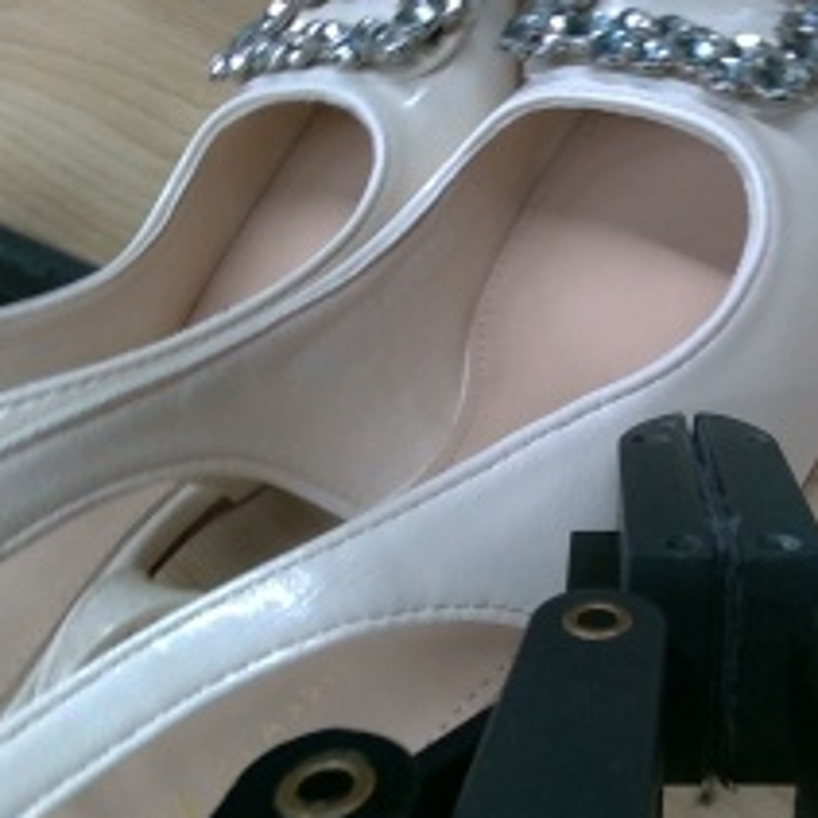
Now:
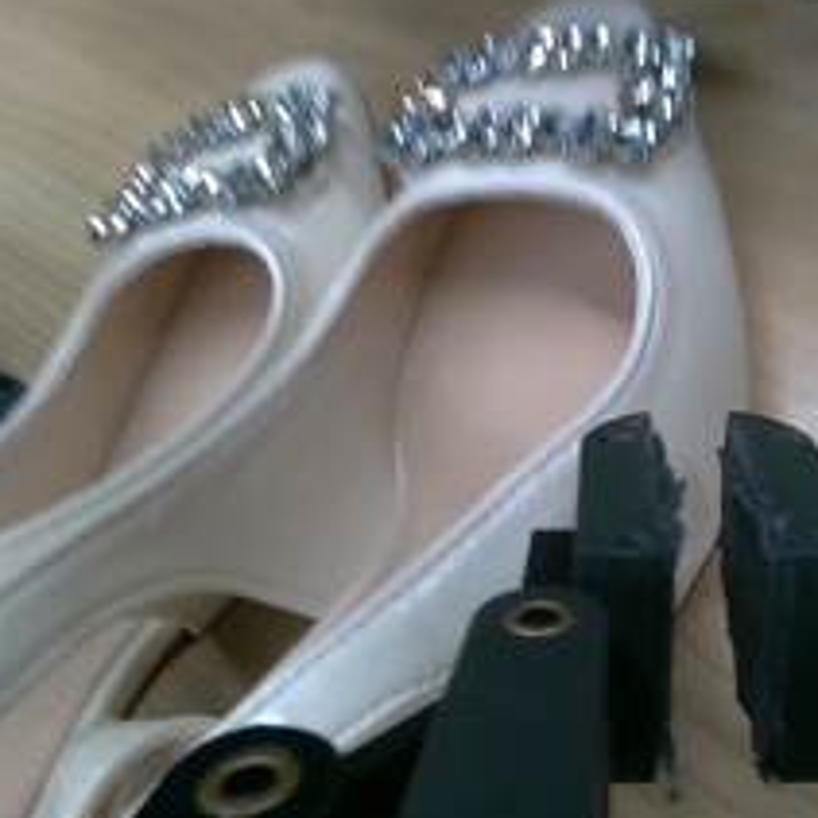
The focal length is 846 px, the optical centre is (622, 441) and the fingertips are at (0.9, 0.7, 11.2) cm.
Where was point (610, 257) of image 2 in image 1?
[727, 202]
